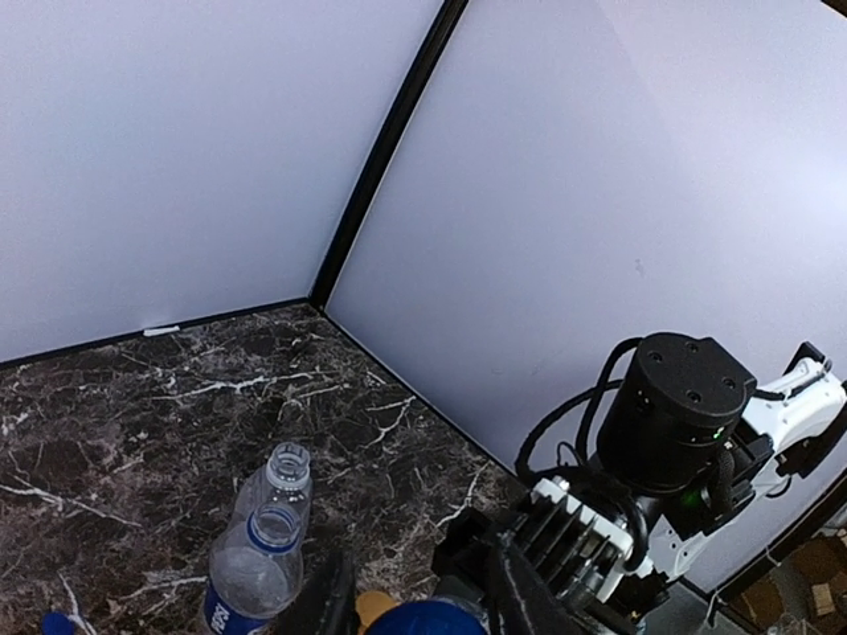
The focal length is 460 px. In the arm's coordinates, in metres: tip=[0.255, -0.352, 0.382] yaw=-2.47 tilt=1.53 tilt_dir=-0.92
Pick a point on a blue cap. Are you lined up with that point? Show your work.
Blue cap: at (416, 618)
Going straight down, the gripper lands: below the image
Offset right in the image ~ -0.001 m
Offset up in the image ~ -0.014 m (measured in the arm's xy plane; from this camera angle, the point appears above the landing spot)
Image right, in the arm's axes = (cos(yaw), sin(yaw)) = (cos(-2.47), sin(-2.47)) = (-0.783, -0.622)
Image up, in the arm's axes = (-sin(yaw), cos(yaw)) = (0.622, -0.783)
Move = offset right * image right + offset up * image up = -0.001 * (-0.783, -0.622) + (-0.014) * (0.622, -0.783) = (-0.008, 0.012) m
New position = tip + move = (0.255, -0.352) + (-0.008, 0.012) = (0.247, -0.340) m
Length of the move = sqrt((-0.008)**2 + 0.012**2) = 0.014 m
Lined up (within 0.02 m)? 0.014 < 0.02, so yes
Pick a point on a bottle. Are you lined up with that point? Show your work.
Bottle: at (283, 479)
Going straight down, the gripper lands: below the image
Offset right in the image ~ -0.025 m
Offset up in the image ~ 0.159 m
Image right, in the arm's axes = (cos(yaw), sin(yaw)) = (cos(-2.47), sin(-2.47)) = (-0.783, -0.622)
Image up, in the arm's axes = (-sin(yaw), cos(yaw)) = (0.622, -0.783)
Move = offset right * image right + offset up * image up = -0.025 * (-0.783, -0.622) + 0.159 * (0.622, -0.783) = (0.118, -0.109) m
New position = tip + move = (0.255, -0.352) + (0.118, -0.109) = (0.373, -0.461) m
Length of the move = sqrt(0.118**2 + (-0.109)**2) = 0.161 m
Lined up (within 0.02 m)? 0.161 >= 0.02, so no
